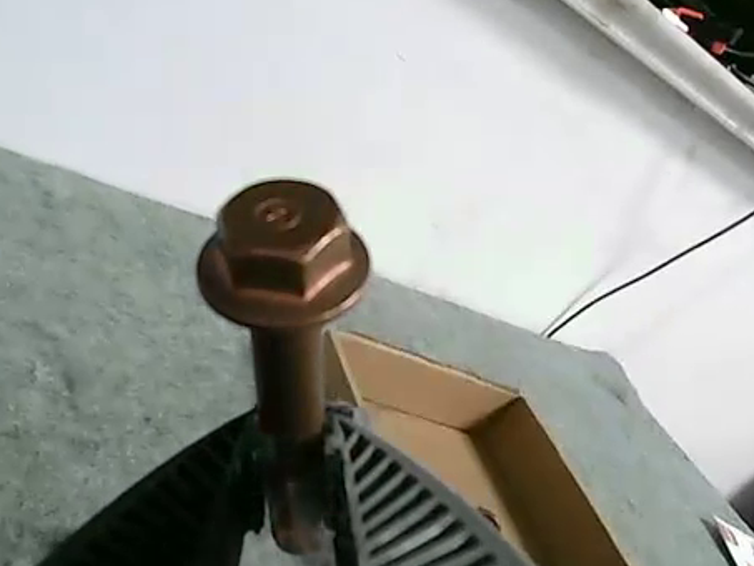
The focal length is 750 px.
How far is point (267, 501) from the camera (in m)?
0.13
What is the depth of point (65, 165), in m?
0.46
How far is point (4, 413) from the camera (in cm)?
28.8
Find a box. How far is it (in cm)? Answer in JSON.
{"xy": [470, 428], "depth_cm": 47.6}
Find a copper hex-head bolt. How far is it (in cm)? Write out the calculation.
Position in the image: (285, 262)
Opposite edges: (198, 281), (329, 321)
Apparent span = √((329 - 198)² + (321 - 281)²) = 137 px
Actual span ≈ 1.8 cm
Depth = focal length × actual span / apparent span = 750 × 1.8 / 137 = 9.9 cm
